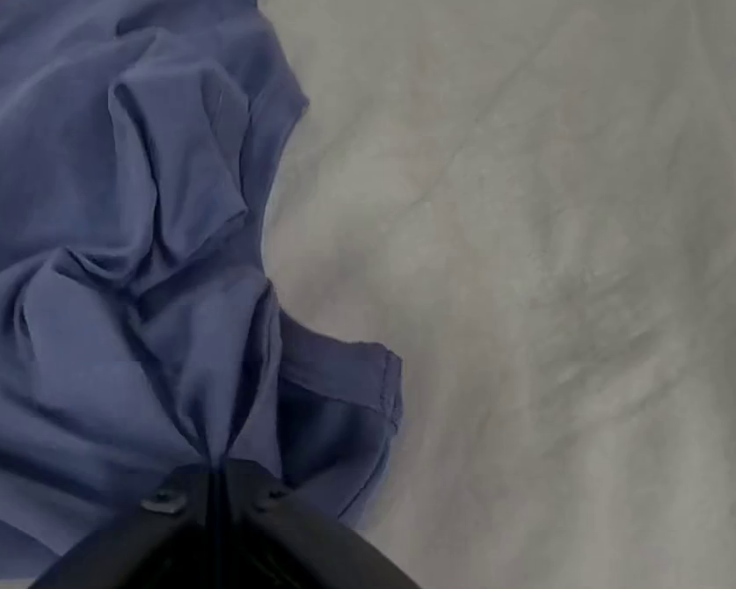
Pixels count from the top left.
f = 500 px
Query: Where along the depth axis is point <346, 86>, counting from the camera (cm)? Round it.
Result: 21 cm.
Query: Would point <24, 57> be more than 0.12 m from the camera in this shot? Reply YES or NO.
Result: YES.
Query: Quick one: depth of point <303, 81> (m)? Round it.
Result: 0.21 m.
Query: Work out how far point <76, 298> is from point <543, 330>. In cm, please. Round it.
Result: 15 cm.
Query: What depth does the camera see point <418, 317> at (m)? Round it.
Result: 0.17 m.
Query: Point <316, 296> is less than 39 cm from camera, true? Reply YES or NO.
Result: YES.
